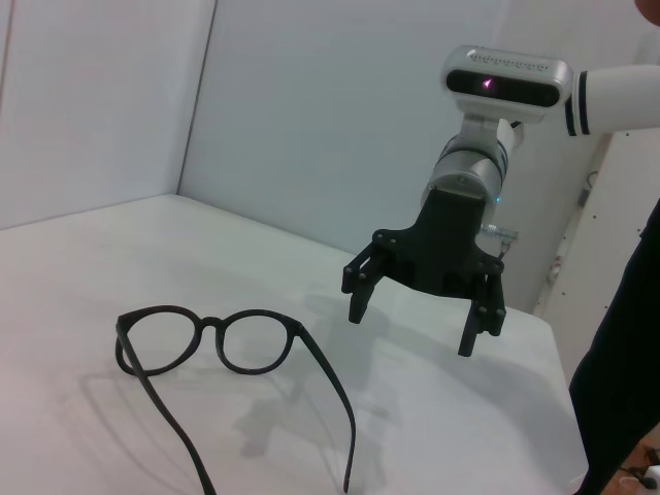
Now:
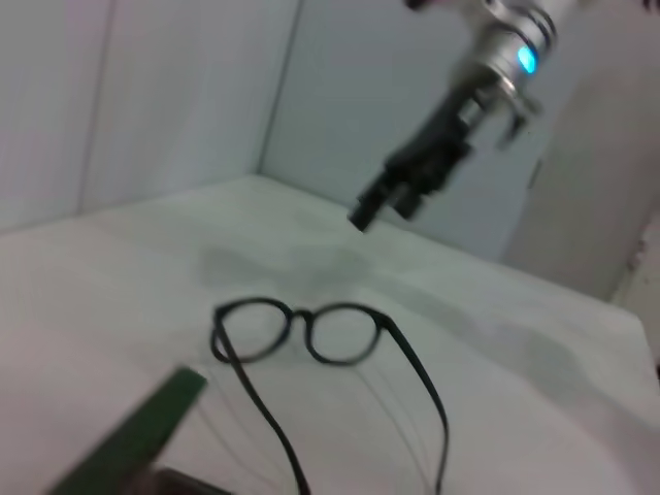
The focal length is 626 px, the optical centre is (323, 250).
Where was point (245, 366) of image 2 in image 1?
[153, 377]
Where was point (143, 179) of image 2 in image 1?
[53, 199]
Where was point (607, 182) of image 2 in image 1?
[522, 200]
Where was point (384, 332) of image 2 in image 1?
[295, 339]
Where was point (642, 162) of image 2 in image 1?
[553, 180]
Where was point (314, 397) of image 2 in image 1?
[224, 405]
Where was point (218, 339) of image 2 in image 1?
[123, 351]
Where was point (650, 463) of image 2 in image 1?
[551, 453]
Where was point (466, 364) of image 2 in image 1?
[380, 369]
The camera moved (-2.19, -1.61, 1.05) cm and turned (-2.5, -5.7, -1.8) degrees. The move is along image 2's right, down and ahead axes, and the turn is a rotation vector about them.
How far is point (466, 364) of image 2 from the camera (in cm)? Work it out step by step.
Match in image 1: (380, 369)
Lens distortion: small
With the camera's turn undone = (380, 369) rotated by (2.5, 5.7, 1.8) degrees = (440, 345)
Disparity in x = 440 − 466 = -26 px
Pixels from centre = 440 − 323 = 117 px
Depth = (focal length × move right − pixels from centre × move ahead) / disparity = (626 × (-2.19) − 117 × 1.05) / (-26) = (-1370.94 − 122.85) / (-26) = -1493.79 / (-26) = 57.5 cm
